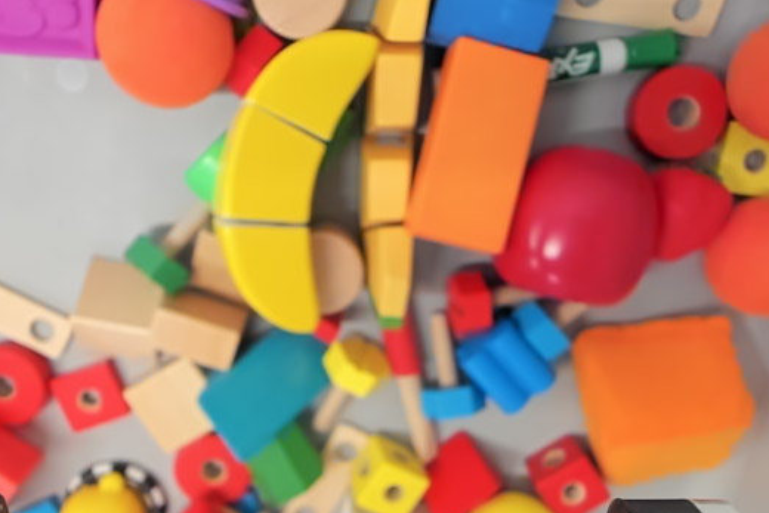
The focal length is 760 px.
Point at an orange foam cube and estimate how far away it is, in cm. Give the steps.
Location: (660, 395)
Endpoints: (650, 321), (680, 472)
Span in the image = sqrt((680 - 650)**2 + (472 - 321)**2) = 154 px
True span ~ 8.3 cm
Distance = focal length * true span / span in the image = 760 * 8.3 / 154 = 41.0 cm
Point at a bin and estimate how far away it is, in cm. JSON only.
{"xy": [49, 155], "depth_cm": 40.6}
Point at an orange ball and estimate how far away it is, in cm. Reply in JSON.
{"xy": [160, 37], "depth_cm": 32.3}
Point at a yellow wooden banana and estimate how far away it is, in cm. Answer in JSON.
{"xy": [287, 170], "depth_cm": 33.7}
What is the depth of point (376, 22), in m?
0.36
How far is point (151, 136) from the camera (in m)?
0.40
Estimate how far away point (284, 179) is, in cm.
33.7
